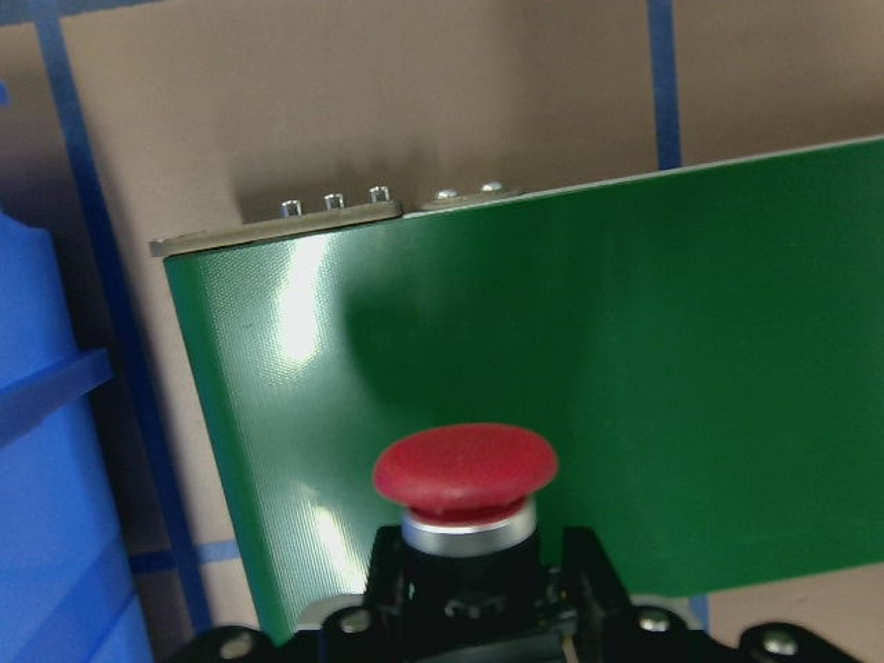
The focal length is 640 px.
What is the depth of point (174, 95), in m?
0.257
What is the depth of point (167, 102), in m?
0.257
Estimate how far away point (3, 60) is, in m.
0.251
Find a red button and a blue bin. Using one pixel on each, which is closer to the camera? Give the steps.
Red button: pixel (464, 473), depth ≈ 14.0 cm
Blue bin: pixel (69, 604), depth ≈ 24.7 cm
Compare the depths: 14.0 < 24.7
Closer: red button
